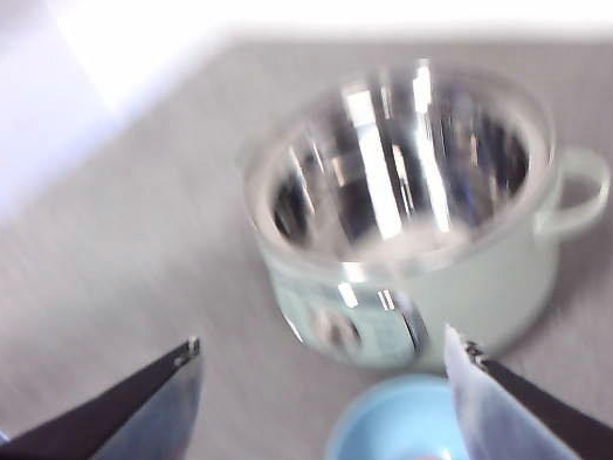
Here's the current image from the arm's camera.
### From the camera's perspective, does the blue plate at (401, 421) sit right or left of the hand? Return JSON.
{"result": "right"}

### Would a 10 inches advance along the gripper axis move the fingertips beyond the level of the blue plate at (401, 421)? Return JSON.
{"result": true}

